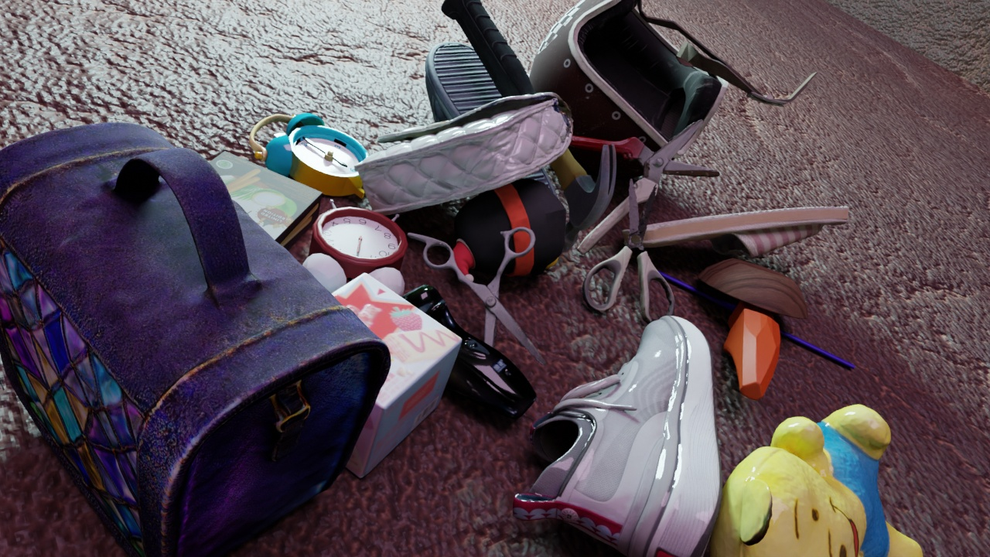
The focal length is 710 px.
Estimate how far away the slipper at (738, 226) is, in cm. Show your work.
Edge pixels: (642, 240), (848, 220)
Real size across the line of sight ≈ 23.6 cm
Size in pixels = √((848 - 642)² + (240 - 220)²) = 207 px
Depth = focal length · real size / size in pixels = 710 · 23.6 / 207 = 80.9 cm
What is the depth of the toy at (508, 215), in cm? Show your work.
Edge pixels: (454, 228), (566, 228)
Real size across the line of sight ≈ 10.7 cm
Size in pixels = 566 - 454 = 112 px
Depth = focal length · real size / size in pixels = 710 · 10.7 / 112 = 67.8 cm
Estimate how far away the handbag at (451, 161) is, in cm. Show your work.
Edge pixels: (362, 188), (572, 121)
Real size across the line of sight ≈ 21.3 cm
Size in pixels = √((572 - 362)² + (188 - 121)²) = 220 px
Depth = focal length · real size / size in pixels = 710 · 21.3 / 220 = 68.7 cm
